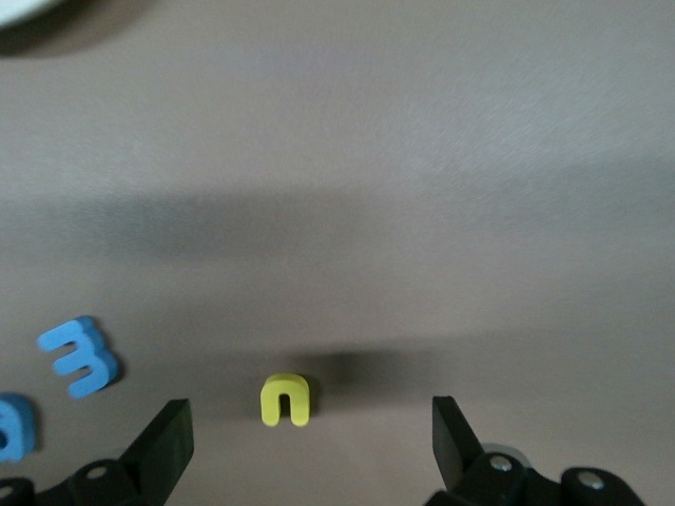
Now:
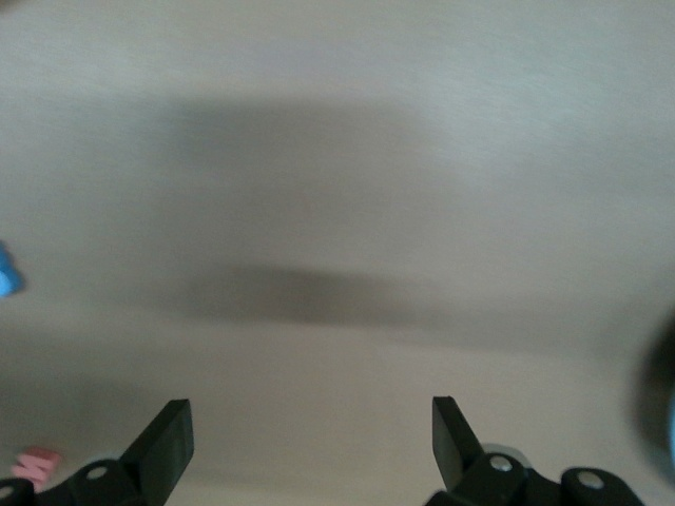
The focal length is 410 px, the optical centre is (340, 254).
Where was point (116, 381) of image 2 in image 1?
[240, 486]
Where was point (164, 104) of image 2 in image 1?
[302, 126]
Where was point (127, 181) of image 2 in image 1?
[256, 224]
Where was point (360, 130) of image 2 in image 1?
[537, 125]
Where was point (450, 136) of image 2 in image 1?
[642, 118]
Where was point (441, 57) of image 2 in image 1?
[624, 31]
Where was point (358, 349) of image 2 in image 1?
[551, 392]
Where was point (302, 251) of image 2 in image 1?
[477, 279]
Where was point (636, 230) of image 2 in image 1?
out of view
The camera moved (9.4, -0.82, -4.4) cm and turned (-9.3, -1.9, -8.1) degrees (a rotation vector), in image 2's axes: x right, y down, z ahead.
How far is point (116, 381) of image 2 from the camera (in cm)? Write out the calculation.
Match in image 1: (240, 486)
Lens distortion: small
Corrected for the turn = (240, 486) rotated by (9.3, 1.9, 8.1) degrees = (236, 390)
Disparity in x = 236 − 116 = 120 px
Pixels from centre = 236 − 340 = -104 px
Depth = (focal length × move right − pixels from centre × move ahead) ÷ disparity = (410 × 9.4 − (-104) × (-4.4)) ÷ 120 = (3854 − 457.6) ÷ 120 = 3396.4 ÷ 120 = 28.3 cm
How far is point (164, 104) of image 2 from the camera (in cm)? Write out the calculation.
Match in image 1: (302, 126)
Lens distortion: small
Corrected for the turn = (302, 126) rotated by (9.3, 1.9, 8.1) degrees = (338, 45)
Disparity in x = 338 − 164 = 174 px
Pixels from centre = 338 − 340 = -2 px
Depth = (focal length × move right − pixels from centre × move ahead) ÷ disparity = (410 × 9.4 − (-2) × (-4.4)) ÷ 174 = (3854 − 8.8) ÷ 174 = 3845.2 ÷ 174 = 22.1 cm
